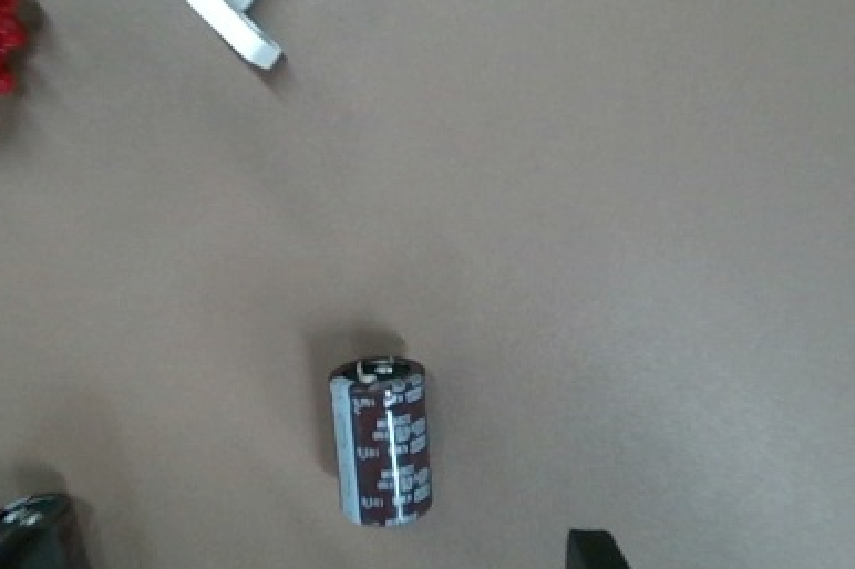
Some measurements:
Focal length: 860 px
What is the longest measurement of the electrolytic capacitor at (375, 395)? 5.1 cm
What's the electrolytic capacitor at (375, 395)'s width? 2.9 cm
distance from camera to the electrolytic capacitor at (375, 395)? 25.7 cm
